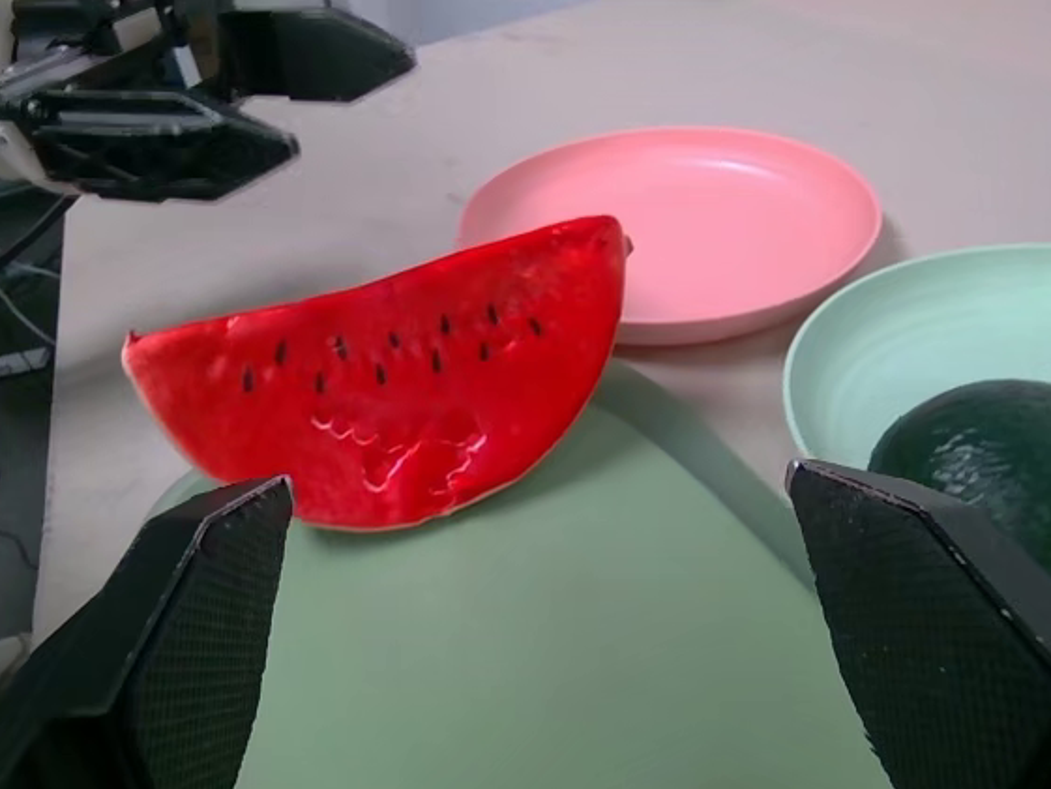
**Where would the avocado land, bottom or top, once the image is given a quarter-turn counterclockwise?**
Top

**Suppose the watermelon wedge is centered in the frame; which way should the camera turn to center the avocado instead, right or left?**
Right

